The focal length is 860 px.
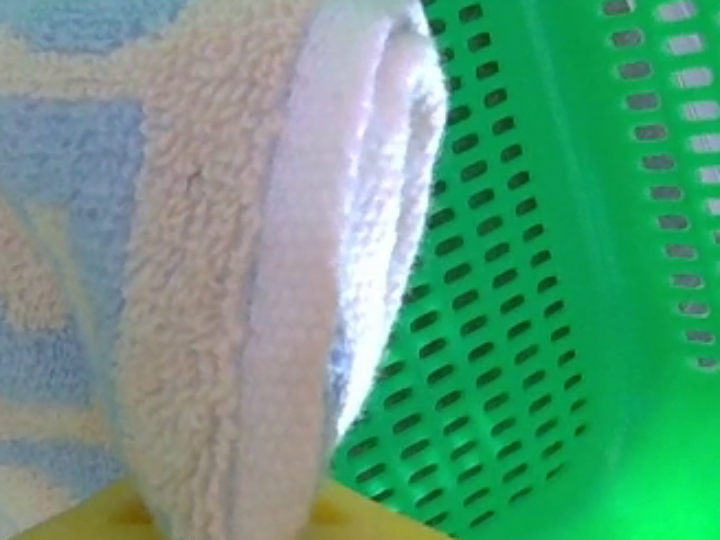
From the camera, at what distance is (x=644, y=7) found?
0.619 ft

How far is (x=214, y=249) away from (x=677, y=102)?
0.152 m

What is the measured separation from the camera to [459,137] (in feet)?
0.649

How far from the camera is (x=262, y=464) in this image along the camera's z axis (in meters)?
0.070

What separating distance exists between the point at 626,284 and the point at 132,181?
167mm

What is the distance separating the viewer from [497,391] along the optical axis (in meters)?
0.209

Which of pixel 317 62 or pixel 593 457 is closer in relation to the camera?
pixel 317 62

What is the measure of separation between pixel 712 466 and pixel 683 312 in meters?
0.037

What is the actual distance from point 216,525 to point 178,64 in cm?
3.8

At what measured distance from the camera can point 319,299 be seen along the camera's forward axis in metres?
0.070

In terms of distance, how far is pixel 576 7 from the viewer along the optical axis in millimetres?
195

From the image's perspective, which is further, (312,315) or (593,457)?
(593,457)

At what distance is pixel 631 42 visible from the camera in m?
0.196

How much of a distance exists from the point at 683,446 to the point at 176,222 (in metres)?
0.185

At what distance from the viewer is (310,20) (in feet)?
0.232

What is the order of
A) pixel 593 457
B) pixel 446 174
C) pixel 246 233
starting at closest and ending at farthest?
1. pixel 246 233
2. pixel 446 174
3. pixel 593 457

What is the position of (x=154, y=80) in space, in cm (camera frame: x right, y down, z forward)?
(-1.8, -1.6, 7.2)

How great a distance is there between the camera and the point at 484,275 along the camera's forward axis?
0.203 metres

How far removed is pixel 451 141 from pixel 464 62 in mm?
18

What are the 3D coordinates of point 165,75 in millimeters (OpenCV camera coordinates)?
(-17, -17, 72)

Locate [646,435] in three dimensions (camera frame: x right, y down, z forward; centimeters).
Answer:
(6.9, 4.0, 22.7)

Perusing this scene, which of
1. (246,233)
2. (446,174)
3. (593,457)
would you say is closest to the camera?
(246,233)
